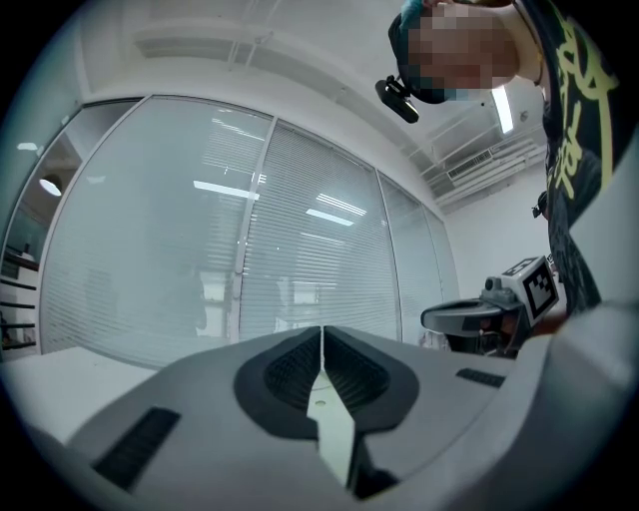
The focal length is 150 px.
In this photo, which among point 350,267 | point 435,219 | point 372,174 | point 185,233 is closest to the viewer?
point 185,233

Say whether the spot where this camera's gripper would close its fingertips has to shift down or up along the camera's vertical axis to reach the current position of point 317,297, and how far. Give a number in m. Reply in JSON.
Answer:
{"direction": "down", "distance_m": 0.157}

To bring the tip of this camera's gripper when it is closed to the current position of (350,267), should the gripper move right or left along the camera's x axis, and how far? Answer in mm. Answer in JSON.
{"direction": "right", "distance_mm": 140}

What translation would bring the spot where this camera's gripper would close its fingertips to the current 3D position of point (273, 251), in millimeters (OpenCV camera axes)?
(-223, -56, 510)

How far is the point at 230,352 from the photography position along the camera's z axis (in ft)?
0.198

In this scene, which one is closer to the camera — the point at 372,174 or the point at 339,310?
the point at 339,310

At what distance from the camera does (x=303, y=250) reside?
0.689 meters

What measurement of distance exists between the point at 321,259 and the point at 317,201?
32.9 centimetres

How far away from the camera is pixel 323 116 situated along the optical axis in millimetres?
1099

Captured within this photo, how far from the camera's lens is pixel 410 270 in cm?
106.2

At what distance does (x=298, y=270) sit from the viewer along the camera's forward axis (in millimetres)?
654

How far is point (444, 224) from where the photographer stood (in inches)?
76.84

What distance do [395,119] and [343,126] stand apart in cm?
94.6

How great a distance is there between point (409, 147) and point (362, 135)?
3.297 ft

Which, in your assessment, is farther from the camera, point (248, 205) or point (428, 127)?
point (428, 127)

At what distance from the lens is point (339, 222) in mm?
841

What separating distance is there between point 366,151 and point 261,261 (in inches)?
54.76

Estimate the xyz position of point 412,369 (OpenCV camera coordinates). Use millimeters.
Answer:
(39, 52, 50)

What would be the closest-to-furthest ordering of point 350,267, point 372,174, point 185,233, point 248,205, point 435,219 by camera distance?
point 185,233, point 248,205, point 350,267, point 372,174, point 435,219

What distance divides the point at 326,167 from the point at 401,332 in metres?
1.211

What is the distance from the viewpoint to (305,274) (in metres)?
0.664

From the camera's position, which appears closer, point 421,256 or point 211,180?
point 211,180

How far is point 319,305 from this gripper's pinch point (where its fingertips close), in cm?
58.2

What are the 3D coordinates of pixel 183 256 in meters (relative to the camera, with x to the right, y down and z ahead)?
(-0.525, 0.020, 0.441)

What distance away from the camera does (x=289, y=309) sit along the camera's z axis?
59.5 cm

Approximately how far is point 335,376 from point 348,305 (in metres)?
0.694

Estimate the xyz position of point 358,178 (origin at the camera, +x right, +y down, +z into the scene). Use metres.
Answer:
(0.270, -0.564, 1.069)
